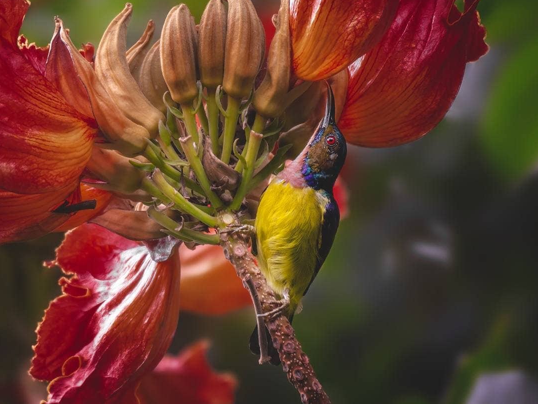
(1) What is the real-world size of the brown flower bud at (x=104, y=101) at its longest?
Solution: 5.9 cm.
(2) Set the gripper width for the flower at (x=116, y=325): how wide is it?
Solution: 6.6 cm.
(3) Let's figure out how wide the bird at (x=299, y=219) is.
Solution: 3.2 cm.
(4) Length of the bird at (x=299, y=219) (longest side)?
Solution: 11.4 cm.
